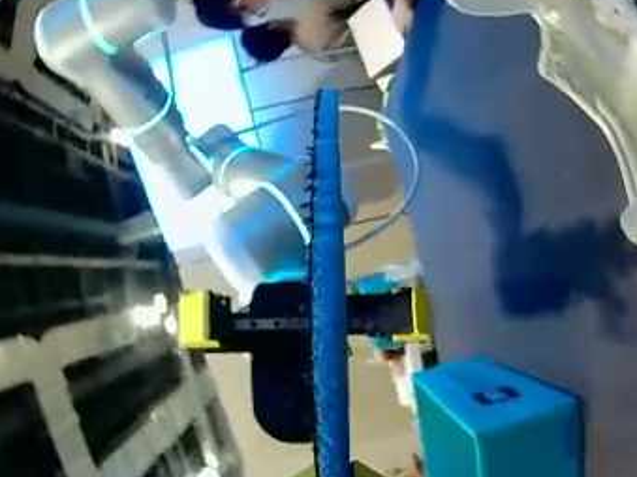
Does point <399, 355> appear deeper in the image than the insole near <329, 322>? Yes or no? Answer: Yes.
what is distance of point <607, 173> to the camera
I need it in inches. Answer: Roughly 11.1in.
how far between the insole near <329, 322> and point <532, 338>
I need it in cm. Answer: Just about 49.9cm.
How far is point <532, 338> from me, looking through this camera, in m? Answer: Point <532, 338> sits about 0.472m away.
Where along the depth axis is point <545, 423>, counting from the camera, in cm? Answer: 35.3cm.
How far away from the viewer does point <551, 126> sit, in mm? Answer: 355mm, roughly.
